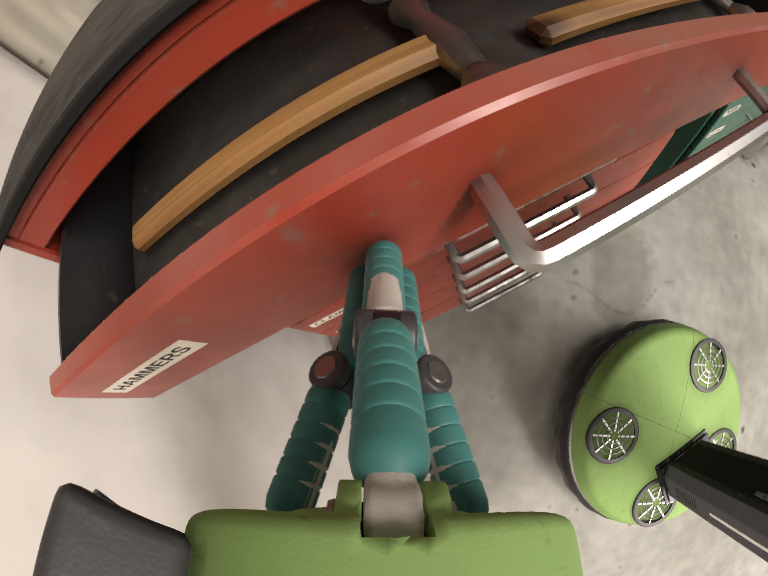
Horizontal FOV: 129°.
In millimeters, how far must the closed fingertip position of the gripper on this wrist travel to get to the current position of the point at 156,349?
109

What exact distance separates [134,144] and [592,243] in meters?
0.406

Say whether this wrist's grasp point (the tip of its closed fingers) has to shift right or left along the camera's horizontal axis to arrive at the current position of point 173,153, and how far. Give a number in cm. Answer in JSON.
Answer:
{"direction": "left", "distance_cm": 18.5}

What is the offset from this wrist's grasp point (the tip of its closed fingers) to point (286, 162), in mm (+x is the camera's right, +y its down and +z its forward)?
(-62, -79, 69)

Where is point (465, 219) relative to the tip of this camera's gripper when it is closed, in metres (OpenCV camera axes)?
(0.037, -0.030, 0.016)

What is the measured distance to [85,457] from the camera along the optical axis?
0.759ft

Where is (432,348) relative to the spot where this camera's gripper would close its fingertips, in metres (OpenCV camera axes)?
(0.146, 0.182, 0.869)

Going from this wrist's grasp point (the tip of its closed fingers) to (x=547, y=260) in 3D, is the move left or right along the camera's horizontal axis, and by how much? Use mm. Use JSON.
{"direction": "right", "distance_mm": 55}

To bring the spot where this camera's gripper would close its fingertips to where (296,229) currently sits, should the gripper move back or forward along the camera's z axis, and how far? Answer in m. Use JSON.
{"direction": "back", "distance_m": 0.030}

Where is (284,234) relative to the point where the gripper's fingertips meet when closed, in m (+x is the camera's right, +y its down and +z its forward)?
(-0.030, -0.015, -0.031)

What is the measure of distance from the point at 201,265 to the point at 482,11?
26.0 centimetres

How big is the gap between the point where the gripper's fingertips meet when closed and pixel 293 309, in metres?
0.053

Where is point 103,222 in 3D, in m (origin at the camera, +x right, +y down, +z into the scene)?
(-0.228, -0.053, 0.206)

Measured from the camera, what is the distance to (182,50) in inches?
4.21

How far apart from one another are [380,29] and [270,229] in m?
0.218

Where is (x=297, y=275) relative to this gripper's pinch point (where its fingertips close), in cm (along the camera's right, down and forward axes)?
(-3.3, -0.4, -0.2)

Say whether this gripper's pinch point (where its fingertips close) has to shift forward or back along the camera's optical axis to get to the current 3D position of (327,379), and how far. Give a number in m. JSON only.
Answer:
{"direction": "back", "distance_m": 0.035}

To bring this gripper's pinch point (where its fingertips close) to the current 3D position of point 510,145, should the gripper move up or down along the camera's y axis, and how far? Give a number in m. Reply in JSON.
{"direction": "up", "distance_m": 0.048}

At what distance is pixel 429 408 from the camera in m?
0.095

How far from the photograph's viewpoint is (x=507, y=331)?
0.950 metres
